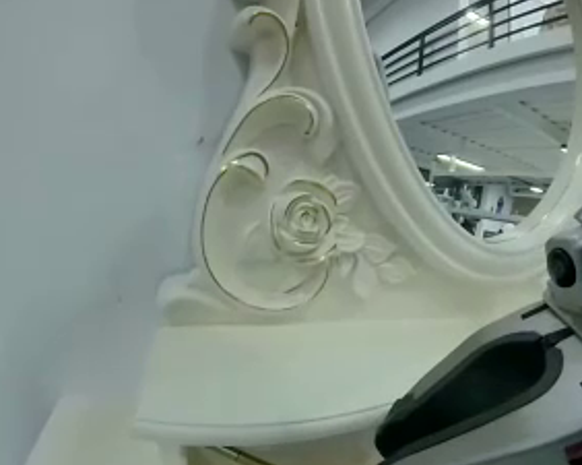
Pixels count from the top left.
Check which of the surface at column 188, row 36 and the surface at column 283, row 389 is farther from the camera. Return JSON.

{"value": "surface at column 188, row 36"}

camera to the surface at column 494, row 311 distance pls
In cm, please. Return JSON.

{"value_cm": 35.0}

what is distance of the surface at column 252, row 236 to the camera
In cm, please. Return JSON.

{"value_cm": 26.0}

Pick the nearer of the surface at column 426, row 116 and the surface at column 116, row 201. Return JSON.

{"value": "surface at column 116, row 201"}

